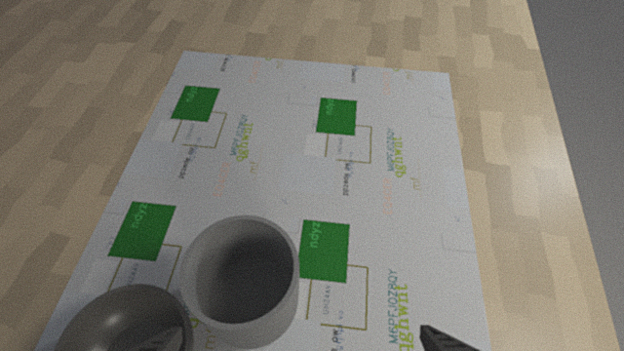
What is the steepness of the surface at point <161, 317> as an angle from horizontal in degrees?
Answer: 39 degrees
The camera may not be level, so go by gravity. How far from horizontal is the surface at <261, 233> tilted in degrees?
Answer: 89 degrees
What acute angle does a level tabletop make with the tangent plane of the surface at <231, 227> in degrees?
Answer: 90 degrees
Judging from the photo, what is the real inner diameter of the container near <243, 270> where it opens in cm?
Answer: 7.4 cm
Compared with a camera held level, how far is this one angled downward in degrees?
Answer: 55 degrees
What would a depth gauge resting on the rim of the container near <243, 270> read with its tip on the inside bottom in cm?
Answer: 6.9 cm
